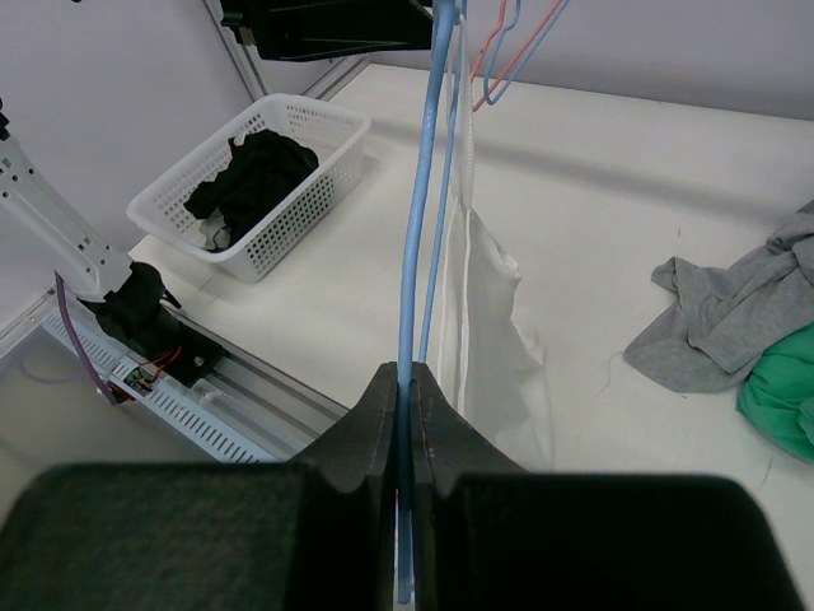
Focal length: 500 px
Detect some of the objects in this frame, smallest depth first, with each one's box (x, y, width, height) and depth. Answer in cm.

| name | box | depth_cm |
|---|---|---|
| green cloth | [738, 325, 76, 136] | 47.4 |
| gray cloth | [624, 201, 190, 191] | 52.3 |
| black cloth | [184, 130, 134, 116] | 71.7 |
| white plastic basket | [127, 94, 243, 189] | 85.2 |

